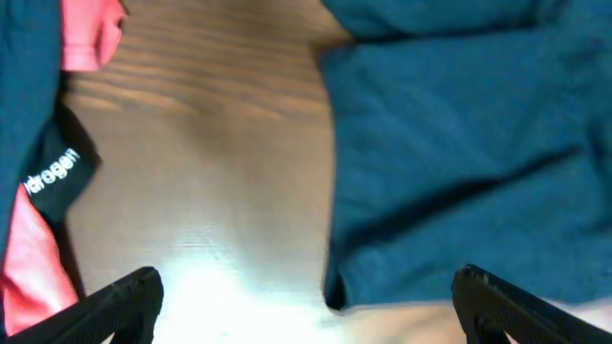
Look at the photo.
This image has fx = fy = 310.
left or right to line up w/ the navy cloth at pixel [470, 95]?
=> right
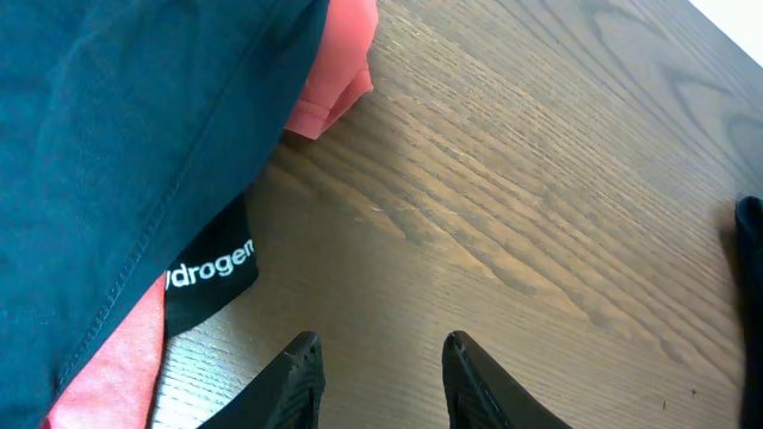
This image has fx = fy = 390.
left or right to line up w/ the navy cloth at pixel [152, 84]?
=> left
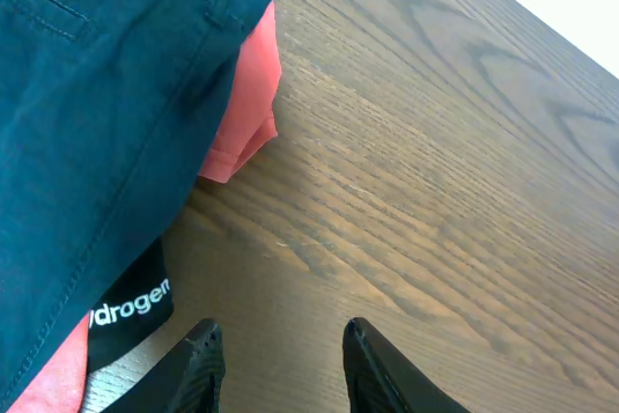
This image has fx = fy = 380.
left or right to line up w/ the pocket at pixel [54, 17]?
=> left
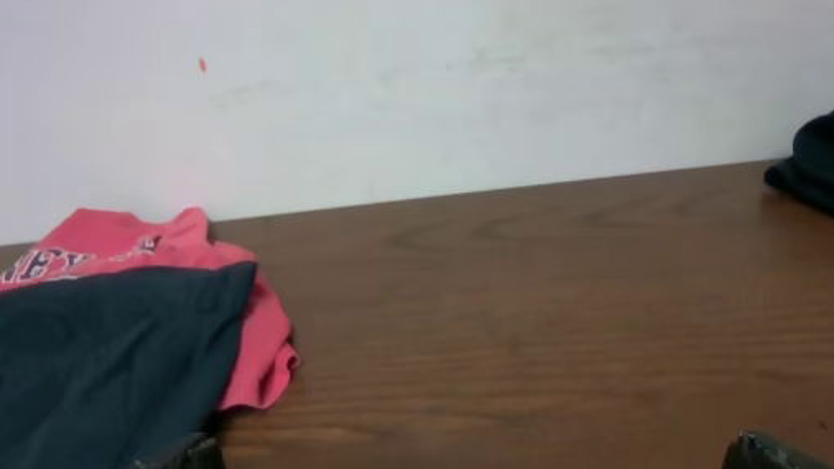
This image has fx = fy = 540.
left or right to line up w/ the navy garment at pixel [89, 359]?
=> left
